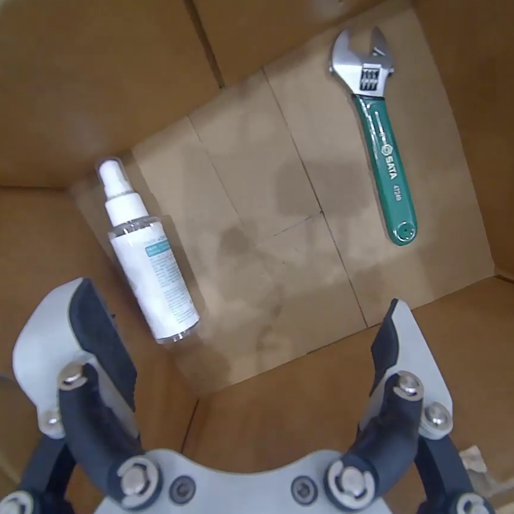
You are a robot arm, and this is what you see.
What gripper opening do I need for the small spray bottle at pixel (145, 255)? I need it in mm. Something like 39 millimetres.
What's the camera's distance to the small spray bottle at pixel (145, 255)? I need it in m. That's 0.21 metres.
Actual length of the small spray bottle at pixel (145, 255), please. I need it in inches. 6 inches, roughly.
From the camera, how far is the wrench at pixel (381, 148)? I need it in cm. I'd estimate 20 centimetres.
